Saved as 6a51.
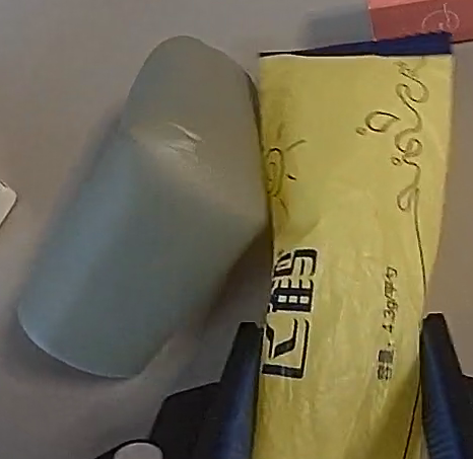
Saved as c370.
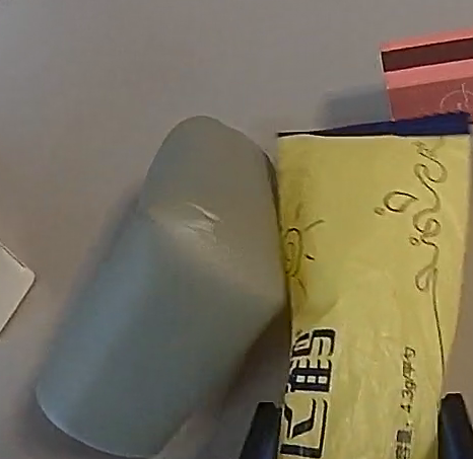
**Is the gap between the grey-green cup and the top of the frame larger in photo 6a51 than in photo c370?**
no

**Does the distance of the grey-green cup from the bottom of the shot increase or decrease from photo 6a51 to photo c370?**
decrease

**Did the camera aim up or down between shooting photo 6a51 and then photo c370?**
up

